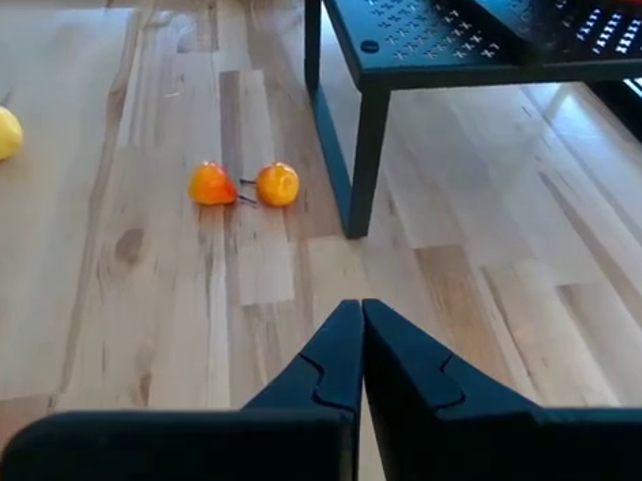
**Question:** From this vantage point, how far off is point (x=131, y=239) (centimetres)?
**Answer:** 31.1

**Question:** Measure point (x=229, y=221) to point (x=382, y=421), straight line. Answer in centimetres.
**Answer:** 26.0

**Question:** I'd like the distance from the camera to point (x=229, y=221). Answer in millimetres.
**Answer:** 326

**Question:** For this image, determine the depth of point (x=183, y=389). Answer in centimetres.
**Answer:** 24.7

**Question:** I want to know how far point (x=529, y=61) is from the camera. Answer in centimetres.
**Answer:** 22.3

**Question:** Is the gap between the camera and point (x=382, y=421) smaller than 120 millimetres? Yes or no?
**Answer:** Yes.

